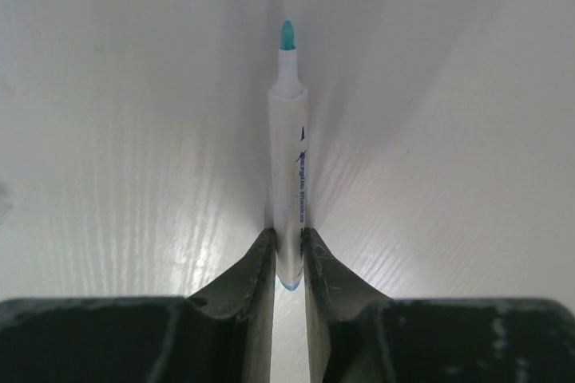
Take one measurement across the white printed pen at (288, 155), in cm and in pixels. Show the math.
Physical span ≈ 1.2 cm
Edges: (271, 155), (305, 155)
Span in the image = 305 − 271 = 34 px
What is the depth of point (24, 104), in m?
0.106
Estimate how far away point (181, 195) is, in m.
0.133
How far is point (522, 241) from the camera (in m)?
0.168
